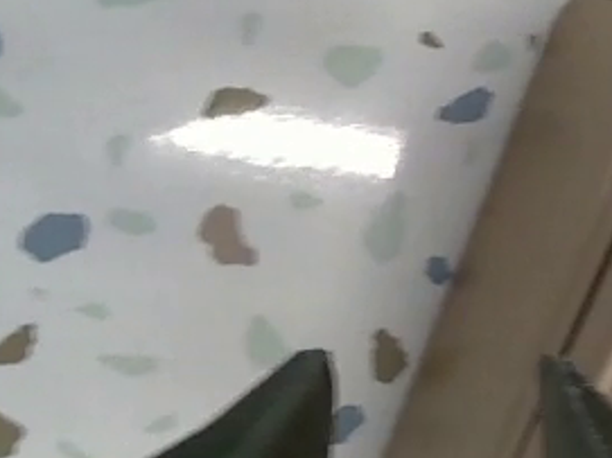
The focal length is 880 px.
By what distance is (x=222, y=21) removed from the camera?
0.214 metres

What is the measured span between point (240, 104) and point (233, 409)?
11.9 centimetres

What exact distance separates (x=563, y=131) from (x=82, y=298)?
0.127 m

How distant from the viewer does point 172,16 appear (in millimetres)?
212

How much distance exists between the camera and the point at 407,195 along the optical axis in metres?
0.242

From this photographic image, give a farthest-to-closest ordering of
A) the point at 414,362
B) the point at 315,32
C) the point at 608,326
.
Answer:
1. the point at 414,362
2. the point at 315,32
3. the point at 608,326

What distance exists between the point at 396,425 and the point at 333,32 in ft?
0.403

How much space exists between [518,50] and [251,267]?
3.63 inches

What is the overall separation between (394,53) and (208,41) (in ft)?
0.150

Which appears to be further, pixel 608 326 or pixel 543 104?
pixel 543 104

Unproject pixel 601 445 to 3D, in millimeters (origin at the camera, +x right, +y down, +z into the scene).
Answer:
(33, 25, 96)

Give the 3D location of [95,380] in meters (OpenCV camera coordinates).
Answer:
(-0.054, 0.040, 0.245)

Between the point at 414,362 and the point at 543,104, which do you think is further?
the point at 414,362

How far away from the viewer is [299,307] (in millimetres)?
249

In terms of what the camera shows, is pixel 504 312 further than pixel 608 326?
Yes

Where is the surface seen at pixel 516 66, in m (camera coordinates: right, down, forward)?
(0.057, -0.044, 0.234)

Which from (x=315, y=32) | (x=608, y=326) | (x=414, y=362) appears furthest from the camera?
(x=414, y=362)

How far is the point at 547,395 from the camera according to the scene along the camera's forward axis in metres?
0.120

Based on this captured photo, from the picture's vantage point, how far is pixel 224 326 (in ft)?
0.809

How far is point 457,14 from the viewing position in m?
0.225

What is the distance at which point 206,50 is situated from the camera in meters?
0.216

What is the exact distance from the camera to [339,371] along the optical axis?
26.1 centimetres
